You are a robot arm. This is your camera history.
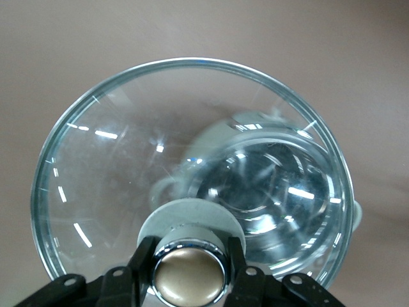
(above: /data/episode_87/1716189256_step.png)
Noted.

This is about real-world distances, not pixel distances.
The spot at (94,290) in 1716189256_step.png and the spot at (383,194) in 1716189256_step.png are 56.3 centimetres apart.
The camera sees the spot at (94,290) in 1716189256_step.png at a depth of 10.9 centimetres.
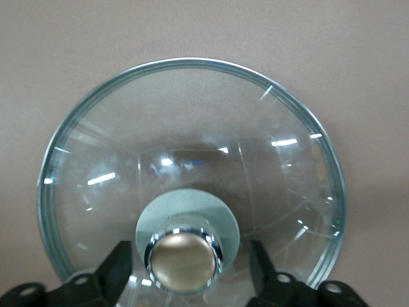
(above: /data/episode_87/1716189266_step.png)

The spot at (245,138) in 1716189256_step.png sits 22.6 centimetres from the camera.
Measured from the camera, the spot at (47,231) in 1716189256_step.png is 19.4 centimetres away.
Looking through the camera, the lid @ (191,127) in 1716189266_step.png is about 18.8 centimetres away.
